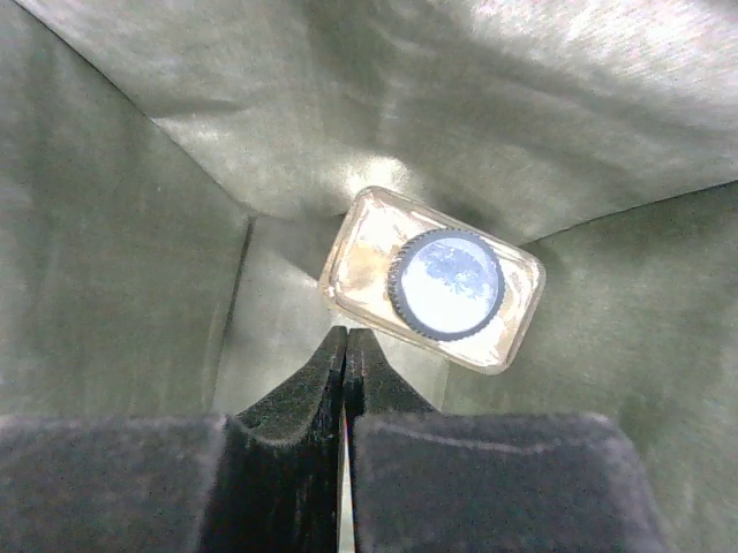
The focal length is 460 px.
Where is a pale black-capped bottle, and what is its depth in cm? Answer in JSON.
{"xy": [432, 283], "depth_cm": 13.6}
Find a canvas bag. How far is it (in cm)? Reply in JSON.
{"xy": [115, 229], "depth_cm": 16.4}
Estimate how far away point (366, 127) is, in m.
0.17
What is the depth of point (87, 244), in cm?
14.7
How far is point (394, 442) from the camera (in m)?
0.03
